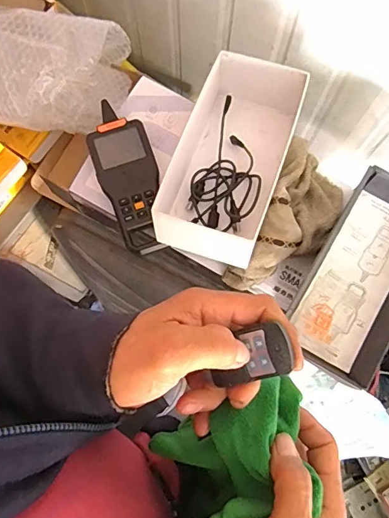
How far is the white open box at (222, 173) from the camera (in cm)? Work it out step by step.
Edge pixels: (261, 59), (193, 256)
True size ~ 26.8 cm
Size in pixels = sqrt((261 - 193)**2 + (256 - 59)**2) = 208 px
Focal length ~ 460 px
Depth = focal length * true size / size in pixels = 460 * 26.8 / 208 = 59.3 cm
